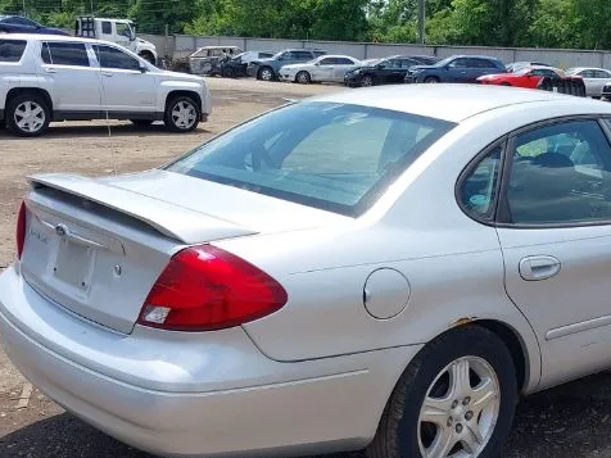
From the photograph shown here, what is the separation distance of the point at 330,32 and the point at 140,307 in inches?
2874

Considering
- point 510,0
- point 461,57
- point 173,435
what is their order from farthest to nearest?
point 510,0
point 461,57
point 173,435

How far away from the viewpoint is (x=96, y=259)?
3419 mm

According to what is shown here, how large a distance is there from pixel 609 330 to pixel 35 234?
99.9 inches

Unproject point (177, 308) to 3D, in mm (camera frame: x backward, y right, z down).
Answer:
(-3054, -420, 264)

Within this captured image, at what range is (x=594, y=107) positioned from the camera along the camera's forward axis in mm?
4374

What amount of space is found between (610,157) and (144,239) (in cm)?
232

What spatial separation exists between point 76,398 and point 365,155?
1.48 meters

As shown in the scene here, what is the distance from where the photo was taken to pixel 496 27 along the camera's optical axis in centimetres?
6879

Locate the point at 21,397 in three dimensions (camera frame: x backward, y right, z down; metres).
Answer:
(-4.55, -1.38, 0.82)

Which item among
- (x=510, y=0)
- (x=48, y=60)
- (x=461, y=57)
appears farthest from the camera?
(x=510, y=0)

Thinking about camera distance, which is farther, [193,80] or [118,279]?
[193,80]

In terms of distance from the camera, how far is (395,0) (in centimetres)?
7575

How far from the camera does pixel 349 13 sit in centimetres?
7432

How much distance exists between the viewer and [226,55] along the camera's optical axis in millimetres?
49338

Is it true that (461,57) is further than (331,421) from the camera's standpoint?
Yes

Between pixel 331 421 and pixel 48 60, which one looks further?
pixel 48 60

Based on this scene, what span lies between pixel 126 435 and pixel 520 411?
85.0 inches

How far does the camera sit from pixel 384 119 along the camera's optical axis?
4.02 metres

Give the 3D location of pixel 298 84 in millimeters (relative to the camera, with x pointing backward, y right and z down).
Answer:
(-42436, -292, -6659)

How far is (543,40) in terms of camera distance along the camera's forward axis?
221 feet

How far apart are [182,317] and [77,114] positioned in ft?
45.0

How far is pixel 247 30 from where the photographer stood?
78.2m
